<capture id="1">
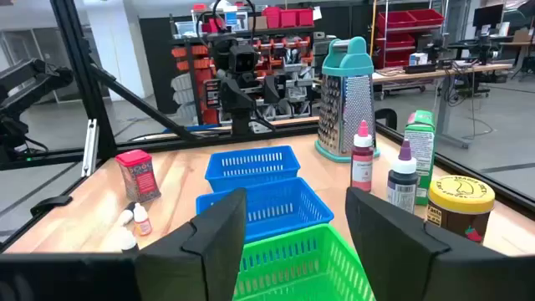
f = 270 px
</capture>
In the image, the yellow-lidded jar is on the right.
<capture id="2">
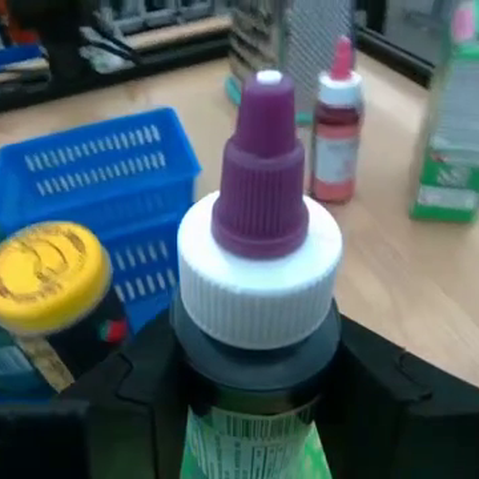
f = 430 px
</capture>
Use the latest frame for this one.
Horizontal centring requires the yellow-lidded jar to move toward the right.
